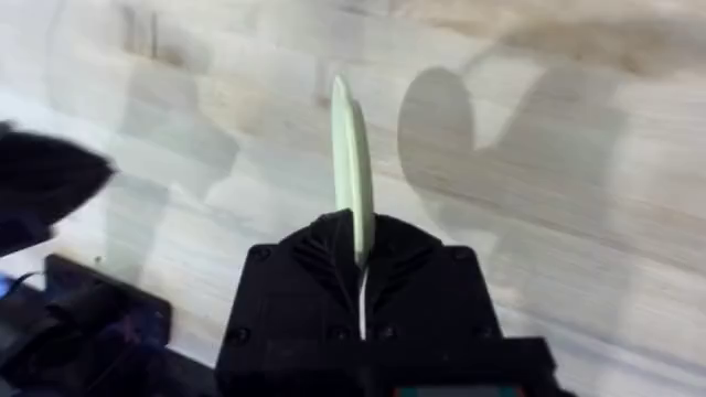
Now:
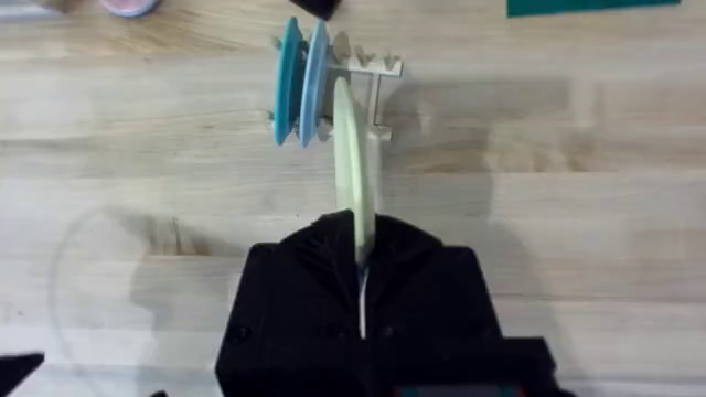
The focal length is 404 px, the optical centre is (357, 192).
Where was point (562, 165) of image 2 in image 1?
[612, 58]
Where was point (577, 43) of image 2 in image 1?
out of view
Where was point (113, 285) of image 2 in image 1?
[88, 74]
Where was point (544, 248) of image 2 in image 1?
[548, 159]
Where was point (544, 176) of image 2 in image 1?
[582, 68]
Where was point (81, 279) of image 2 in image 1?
[60, 60]
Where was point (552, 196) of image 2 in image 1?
[583, 97]
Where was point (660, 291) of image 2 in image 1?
[671, 250]
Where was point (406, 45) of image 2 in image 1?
out of view
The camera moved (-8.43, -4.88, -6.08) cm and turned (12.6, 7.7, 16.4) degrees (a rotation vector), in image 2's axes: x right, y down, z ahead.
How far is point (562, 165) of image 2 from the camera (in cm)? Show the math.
Same point in image 1: (612, 58)
Lens distortion: small
With the camera's turn undone = (612, 58) rotated by (-12.6, -7.7, -16.4) degrees = (500, 105)
Disparity in x = 500 - 562 = -62 px
Pixels from centre = 500 - 357 = 143 px
Depth = (focal length × move right - pixels from centre × move ahead) / disparity = (404 × (-8.43) - 143 × (-6.08)) / (-62) = (-3405.72 - (-869.44)) / (-62) = -2536.28 / (-62) = 40.9 cm
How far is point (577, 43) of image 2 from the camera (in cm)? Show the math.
Same point in image 1: out of view, so can't triangulate
Depth ≈ 40.1 cm
